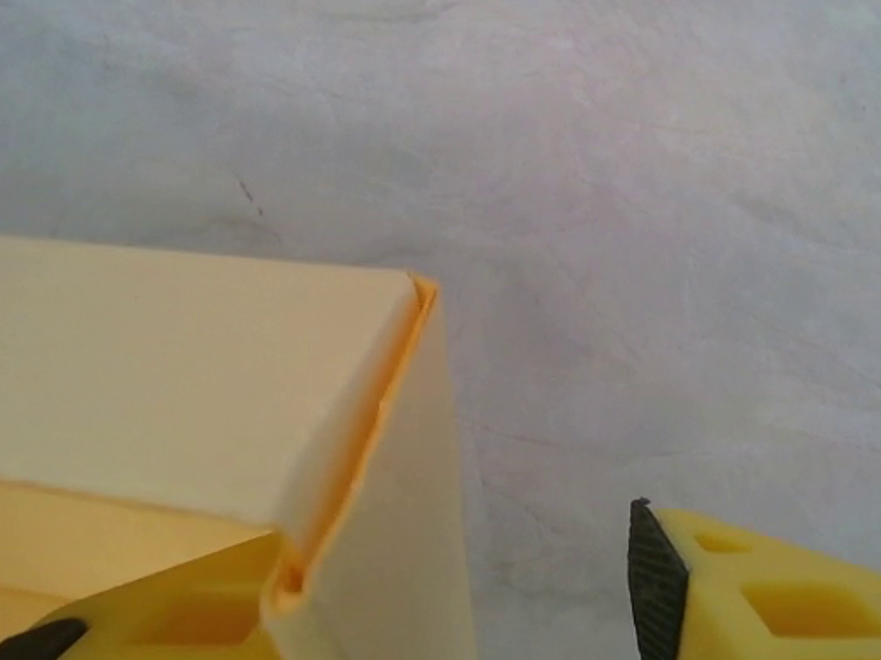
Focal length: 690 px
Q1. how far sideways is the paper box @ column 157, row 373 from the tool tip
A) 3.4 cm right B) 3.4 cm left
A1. B

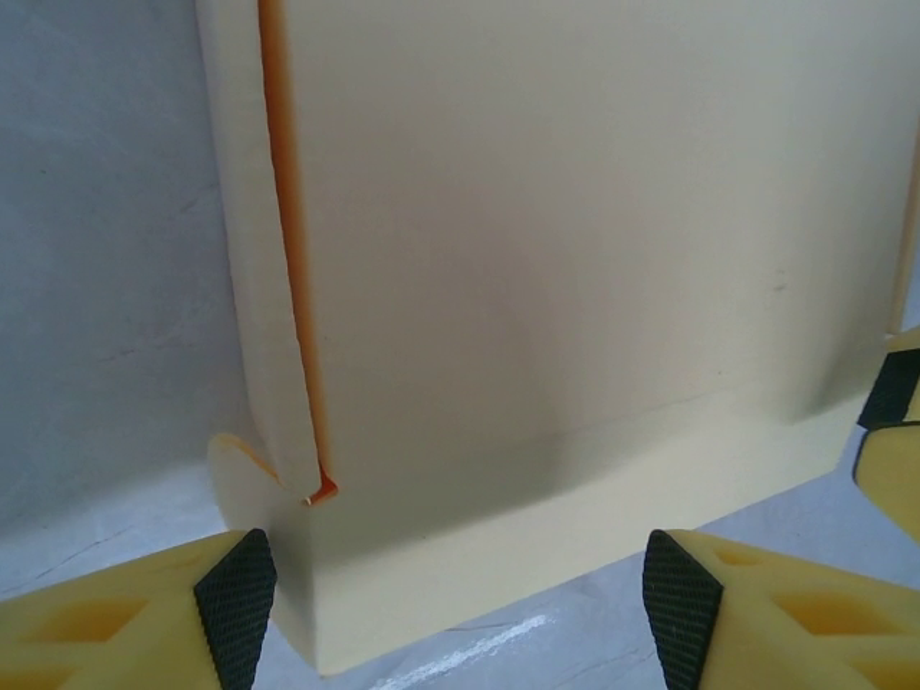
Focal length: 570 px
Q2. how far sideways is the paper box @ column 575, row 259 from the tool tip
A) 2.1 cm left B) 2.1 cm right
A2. B

